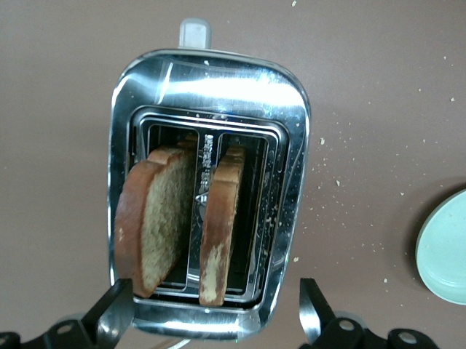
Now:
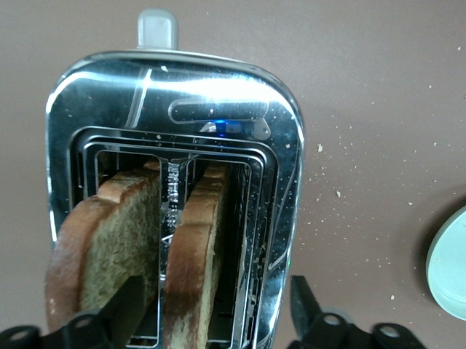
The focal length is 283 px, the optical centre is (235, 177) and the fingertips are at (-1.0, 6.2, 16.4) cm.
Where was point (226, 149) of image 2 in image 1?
[249, 127]
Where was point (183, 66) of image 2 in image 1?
[221, 61]
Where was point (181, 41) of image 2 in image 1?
[211, 44]
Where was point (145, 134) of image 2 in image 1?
[188, 113]
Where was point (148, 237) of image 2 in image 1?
[181, 200]
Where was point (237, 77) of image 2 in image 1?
[260, 71]
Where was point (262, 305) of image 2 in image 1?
[273, 256]
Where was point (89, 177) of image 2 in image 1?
[142, 145]
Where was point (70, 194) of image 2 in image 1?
[127, 158]
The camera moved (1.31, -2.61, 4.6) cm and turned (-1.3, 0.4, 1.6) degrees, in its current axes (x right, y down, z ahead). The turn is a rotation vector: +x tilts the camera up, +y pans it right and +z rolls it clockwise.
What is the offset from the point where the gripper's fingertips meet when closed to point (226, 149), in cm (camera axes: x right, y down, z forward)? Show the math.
In image 1: (249, 127)
Lens distortion: small
With the camera's turn undone = (249, 127) rotated by (1.3, -0.4, -1.6) degrees = (246, 120)
Parallax in y = 120 - 149 = -29 px
Pixels from centre = 120 - 177 = -57 px
Depth = (focal length * move down - pixels from centre * move ahead) / parallax = (283 * (-2.61) - (-57) * 4.6) / (-29) = (-738.63 - (-262.2)) / (-29) = -476.43 / (-29) = 16.4 cm
Right of the camera = (x - centre x) * depth / focal length = (226 - 235) * 16.4 / 283 = -0.5 cm
Down from the camera = (y - centre y) * depth / focal length = (149 - 177) * 16.4 / 283 = -1.6 cm
Offset = (right, down, depth) - fingertips = (-0.5, -1.6, 16.4) - (-1.0, 6.2, 16.4) = (0.5, -7.8, 0.0) cm
Between the fingers? no
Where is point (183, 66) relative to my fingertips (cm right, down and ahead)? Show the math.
In image 1: (221, 61)
Lens distortion: small
With the camera's turn undone = (221, 61) rotated by (1.3, -0.4, -1.6) degrees = (216, 54)
Parallax in x = 216 - 183 = 33 px
Pixels from centre = 216 - 235 = -19 px
Depth = (focal length * move right - pixels from centre * move ahead) / parallax = (283 * 1.31 - (-19) * 4.6) / 33 = (370.73 - (-87.4)) / 33 = 458.13 / 33 = 13.9 cm
Right of the camera = (x - centre x) * depth / focal length = (183 - 235) * 13.9 / 283 = -2.6 cm
Down from the camera = (y - centre y) * depth / focal length = (66 - 177) * 13.9 / 283 = -5.5 cm
Offset = (right, down, depth) - fingertips = (-2.6, -5.5, 13.9) - (-1.0, 6.2, 16.4) = (-1.6, -11.7, -2.5) cm
Between the fingers? no
